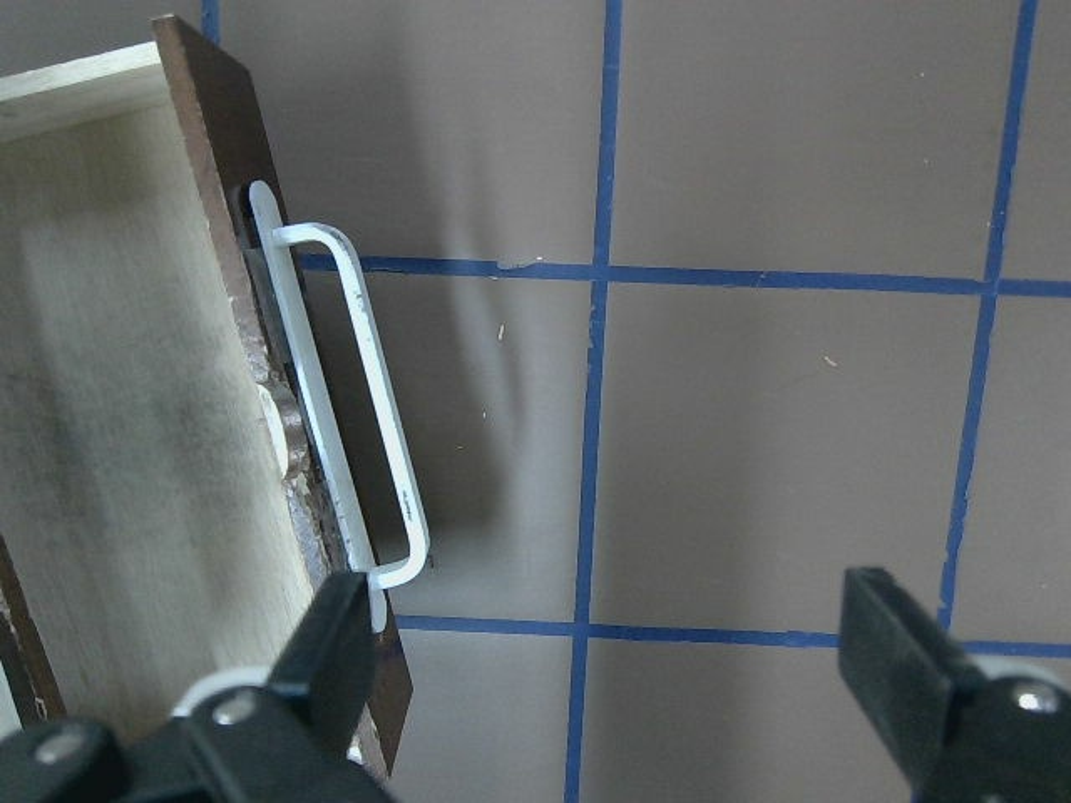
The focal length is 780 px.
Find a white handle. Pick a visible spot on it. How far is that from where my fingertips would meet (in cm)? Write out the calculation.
Where the fingertips would meet: pixel (605, 588), depth ≈ 15.9 cm
White handle: pixel (276, 238), depth ≈ 32.8 cm
Forward = object depth − fingertip depth = 32.8 − 15.9 = 16.9 cm
Right of the fingertips ≈ -12.6 cm
Down from the fingertips ≈ -10.6 cm
Total distance = √(forward² + right² + down²) = √(16.9² + (-12.6)² + (-10.6)²) = 23.6 cm
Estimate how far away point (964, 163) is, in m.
0.462
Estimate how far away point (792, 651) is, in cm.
52.1
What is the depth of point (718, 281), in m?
0.478
